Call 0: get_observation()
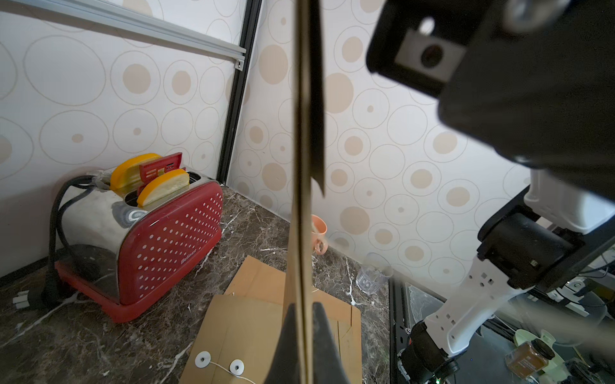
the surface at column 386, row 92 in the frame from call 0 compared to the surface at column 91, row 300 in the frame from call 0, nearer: surface at column 91, row 300 in the frame from call 0
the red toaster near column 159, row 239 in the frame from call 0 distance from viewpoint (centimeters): 36.6
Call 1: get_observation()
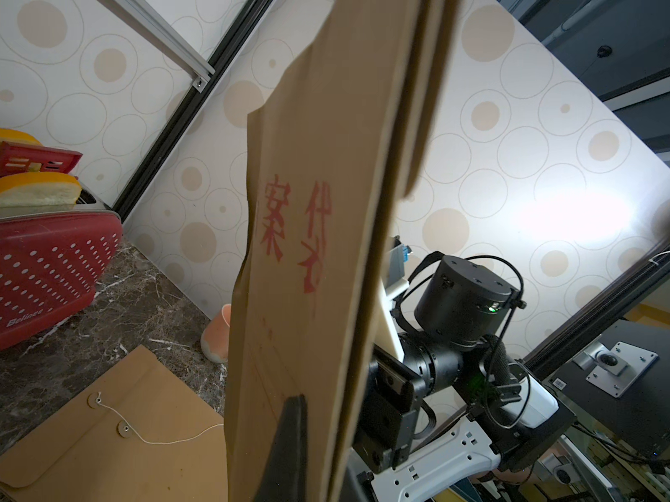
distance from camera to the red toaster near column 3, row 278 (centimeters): 25.5
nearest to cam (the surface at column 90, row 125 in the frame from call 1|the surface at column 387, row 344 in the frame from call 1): surface at column 387, row 344 in the frame from call 1
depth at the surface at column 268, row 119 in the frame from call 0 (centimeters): 75.7
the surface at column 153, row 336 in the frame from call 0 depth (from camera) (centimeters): 38.2
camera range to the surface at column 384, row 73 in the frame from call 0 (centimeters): 7.3
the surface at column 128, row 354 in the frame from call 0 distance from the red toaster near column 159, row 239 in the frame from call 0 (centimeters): 17.9
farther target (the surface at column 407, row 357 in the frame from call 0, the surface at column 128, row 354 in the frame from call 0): surface at column 407, row 357 in the frame from call 0
